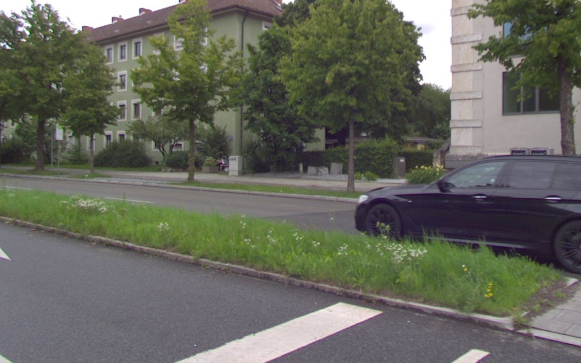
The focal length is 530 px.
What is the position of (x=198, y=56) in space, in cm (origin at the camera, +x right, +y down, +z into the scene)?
(-468, -624, 2733)

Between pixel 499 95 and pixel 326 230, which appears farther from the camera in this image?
pixel 499 95

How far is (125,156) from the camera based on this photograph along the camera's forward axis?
154 ft

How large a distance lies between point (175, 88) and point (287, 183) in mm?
7544

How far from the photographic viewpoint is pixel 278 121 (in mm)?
29865

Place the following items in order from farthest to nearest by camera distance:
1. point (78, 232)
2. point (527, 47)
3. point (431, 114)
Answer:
point (431, 114), point (527, 47), point (78, 232)

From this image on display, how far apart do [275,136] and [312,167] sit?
4107 mm

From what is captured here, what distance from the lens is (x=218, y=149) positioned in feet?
137

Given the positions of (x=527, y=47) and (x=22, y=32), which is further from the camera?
(x=22, y=32)

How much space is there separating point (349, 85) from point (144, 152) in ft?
113

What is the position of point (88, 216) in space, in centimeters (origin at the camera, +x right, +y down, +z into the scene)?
(-367, 59, 1010)

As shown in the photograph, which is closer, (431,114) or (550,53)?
(550,53)

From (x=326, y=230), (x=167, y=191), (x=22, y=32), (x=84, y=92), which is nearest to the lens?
(x=326, y=230)

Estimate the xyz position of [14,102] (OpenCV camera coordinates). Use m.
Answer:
(-18.84, -5.31, 37.69)

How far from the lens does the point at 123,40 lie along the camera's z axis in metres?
52.8

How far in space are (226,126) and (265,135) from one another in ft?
43.9

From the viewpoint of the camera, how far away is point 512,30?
14.8 m

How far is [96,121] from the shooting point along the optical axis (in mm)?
33919

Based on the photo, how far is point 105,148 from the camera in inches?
2236

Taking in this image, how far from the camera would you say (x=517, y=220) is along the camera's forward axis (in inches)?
274

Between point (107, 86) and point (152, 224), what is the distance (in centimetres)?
2750

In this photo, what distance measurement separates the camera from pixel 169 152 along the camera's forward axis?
48654mm

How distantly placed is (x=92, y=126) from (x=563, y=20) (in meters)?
27.7
